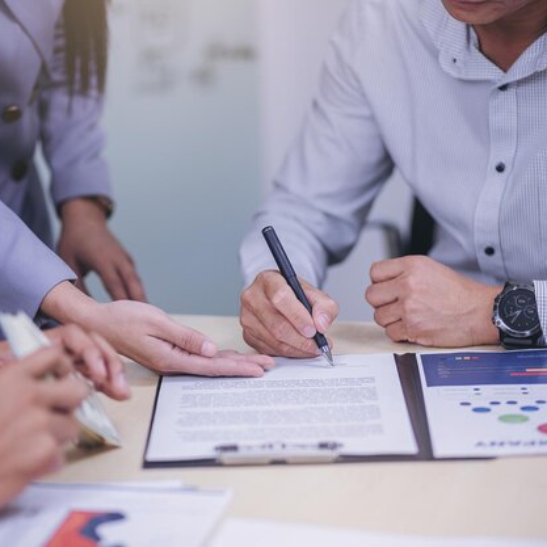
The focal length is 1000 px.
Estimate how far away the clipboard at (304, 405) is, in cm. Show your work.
Endpoints: (151, 415), (425, 405)
True size: about 27.0 cm
Apparent size = sqrt((425 - 151)^2 + (415 - 405)^2) = 274 px
Depth = focal length * true size / apparent size = 1000 * 27.0 / 274 = 98.5 cm
